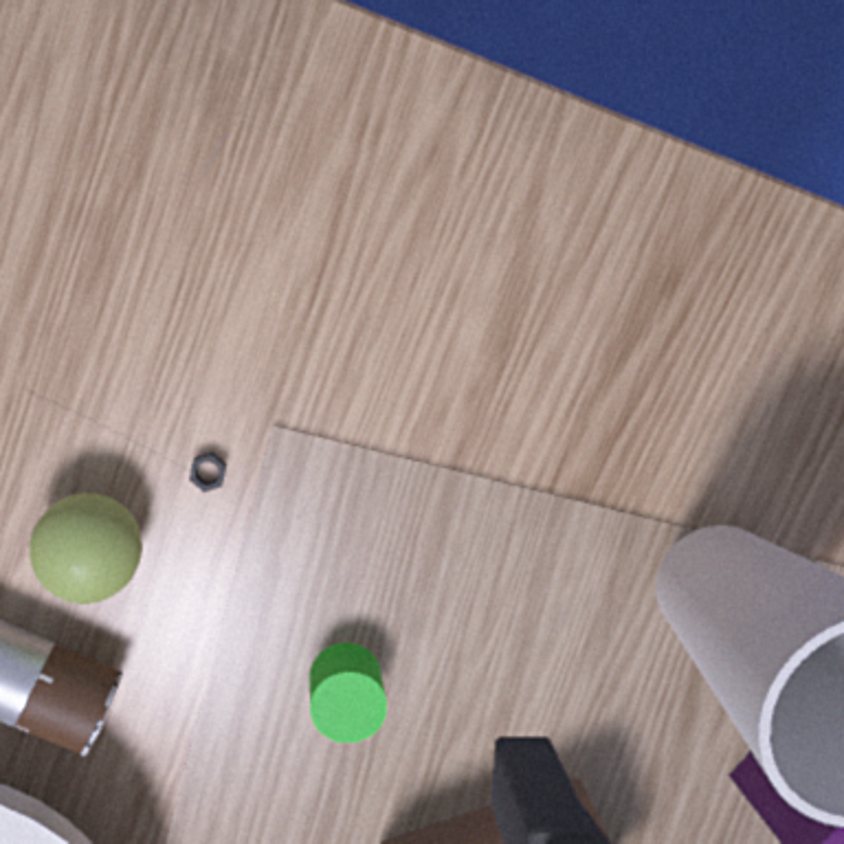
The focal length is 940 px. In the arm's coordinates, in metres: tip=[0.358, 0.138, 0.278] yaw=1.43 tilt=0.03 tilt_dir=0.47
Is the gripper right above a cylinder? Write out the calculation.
Cylinder: at (346, 693)
Going straight down, the gripper lands at: (273, 453)
Offset right in the image ≈ 0.028 m
Offset up in the image ≈ -0.085 m
Image right, in the arm's axes = (cos(yaw), sin(yaw)) = (cos(1.43), sin(1.43)) = (0.140, 0.990)
Image up, in the arm's axes = (-sin(yaw), cos(yaw)) = (-0.990, 0.140)
Move = offset right × image right + offset up × image up = 0.028 × (0.140, 0.990) + (-0.085) × (-0.990, 0.140) = (0.088, 0.016) m
Target = tip + move = (0.358, 0.138) + (0.088, 0.016) = (0.446, 0.154) m
Length of the move = √(0.088² + 0.016²) = 0.089 m
Lined up (within 0.02 m)? 0.089 ≥ 0.02, so no
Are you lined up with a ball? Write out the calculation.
Ball: at (86, 548)
Going straight down, the gripper lands at: (273, 453)
Offset right in the image ≈ -0.063 m
Offset up in the image ≈ -0.025 m
Image right, in the arm's axes = (cos(yaw), sin(yaw)) = (cos(1.43), sin(1.43)) = (0.140, 0.990)
Image up, in the arm's axes = (-sin(yaw), cos(yaw)) = (-0.990, 0.140)
Move = offset right × image right + offset up × image up = -0.063 × (0.140, 0.990) + (-0.025) × (-0.990, 0.140) = (0.016, -0.066) m
Target = tip + move = (0.358, 0.138) + (0.016, -0.066) = (0.374, 0.072) m
Length of the move = √(0.016² + (-0.066)²) = 0.068 m
Lined up (within 0.02 m)? 0.068 ≥ 0.02, so no
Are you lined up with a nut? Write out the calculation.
Nut: at (203, 482)
Going straight down, the gripper lands at: (273, 453)
Offset right in the image ≈ -0.027 m
Offset up in the image ≈ -0.011 m
Image right, in the arm's axes = (cos(yaw), sin(yaw)) = (cos(1.43), sin(1.43)) = (0.140, 0.990)
Image up, in the arm's axes = (-sin(yaw), cos(yaw)) = (-0.990, 0.140)
Move = offset right × image right + offset up × image up = -0.027 × (0.140, 0.990) + (-0.011) × (-0.990, 0.140) = (0.007, -0.028) m
Target = tip + move = (0.358, 0.138) + (0.007, -0.028) = (0.365, 0.110) m
Length of the move = √(0.007² + (-0.028)²) = 0.029 m
Lined up (within 0.02 m)? 0.029 ≥ 0.02, so no
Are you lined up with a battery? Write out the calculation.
Battery: at (27, 682)
Going straight down, the gripper lands at: (273, 453)
Offset right in the image ≈ -0.088 m
Offset up in the image ≈ -0.079 m
Image right, in the arm's axes = (cos(yaw), sin(yaw)) = (cos(1.43), sin(1.43)) = (0.140, 0.990)
Image up, in the arm's axes = (-sin(yaw), cos(yaw)) = (-0.990, 0.140)
Move = offset right × image right + offset up × image up = -0.088 × (0.140, 0.990) + (-0.079) × (-0.990, 0.140) = (0.066, -0.098) m
Target = tip + move = (0.358, 0.138) + (0.066, -0.098) = (0.424, 0.040) m
Length of the move = √(0.066² + (-0.098)²) = 0.118 m
Lined up (within 0.02 m)? 0.118 ≥ 0.02, so no
